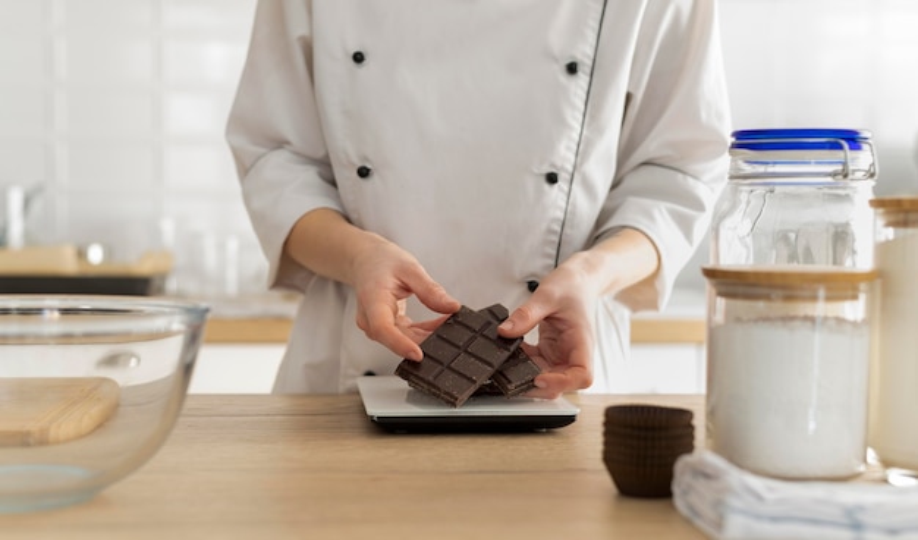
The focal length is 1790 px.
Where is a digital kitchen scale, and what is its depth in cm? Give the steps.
Location: (465, 417)
Edge pixels: (362, 399), (574, 420)
Size in pixels = √((574 - 362)² + (420 - 399)²) = 213 px
Real size ≈ 16.4 cm
Depth = focal length × real size / size in pixels = 1790 × 16.4 / 213 = 137.8 cm
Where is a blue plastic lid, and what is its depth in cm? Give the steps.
Location: (801, 138)
Edge pixels: (733, 140), (870, 138)
Size in pixels = √((870 - 733)² + (140 - 138)²) = 137 px
Real size ≈ 9.8 cm
Depth = focal length × real size / size in pixels = 1790 × 9.8 / 137 = 128.0 cm
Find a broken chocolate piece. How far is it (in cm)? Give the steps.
Location: (459, 355)
Edge pixels: (414, 388), (506, 316)
Size in pixels = √((506 - 414)² + (388 - 316)²) = 117 px
Real size ≈ 9.3 cm
Depth = focal length × real size / size in pixels = 1790 × 9.3 / 117 = 142.3 cm
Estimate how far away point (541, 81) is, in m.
1.743
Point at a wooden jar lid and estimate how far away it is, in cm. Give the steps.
Location: (789, 282)
Edge pixels: (704, 276), (876, 279)
Size in pixels = √((876 - 704)² + (279 - 276)²) = 172 px
Real size ≈ 11.2 cm
Depth = focal length × real size / size in pixels = 1790 × 11.2 / 172 = 116.6 cm
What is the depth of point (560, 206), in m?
1.755
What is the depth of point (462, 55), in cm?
174.3
